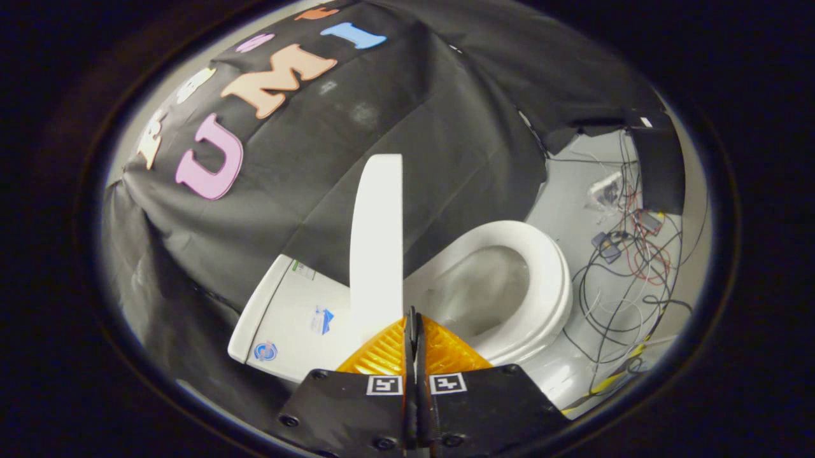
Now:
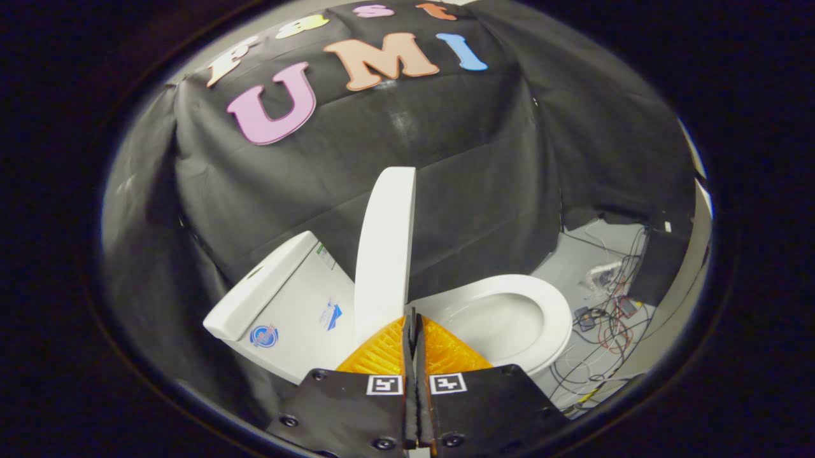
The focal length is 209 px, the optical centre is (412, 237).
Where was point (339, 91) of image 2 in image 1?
[255, 123]
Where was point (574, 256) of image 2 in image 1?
[569, 179]
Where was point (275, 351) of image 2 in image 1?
[277, 361]
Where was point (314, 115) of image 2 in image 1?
[246, 153]
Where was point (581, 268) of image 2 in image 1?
[580, 190]
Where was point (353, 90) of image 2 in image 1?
[263, 117]
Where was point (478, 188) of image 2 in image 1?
[431, 151]
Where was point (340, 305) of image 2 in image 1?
[331, 309]
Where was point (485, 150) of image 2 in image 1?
[420, 112]
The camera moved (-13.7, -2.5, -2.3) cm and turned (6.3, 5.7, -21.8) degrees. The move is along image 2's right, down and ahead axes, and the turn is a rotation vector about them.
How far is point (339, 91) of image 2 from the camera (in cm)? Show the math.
Match in image 1: (255, 123)
Lens distortion: too large to triangulate
Depth by eye ≈ 45.3 cm
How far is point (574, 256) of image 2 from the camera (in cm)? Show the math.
Match in image 1: (569, 179)
Lens distortion: too large to triangulate
Depth by eye ≈ 78.4 cm
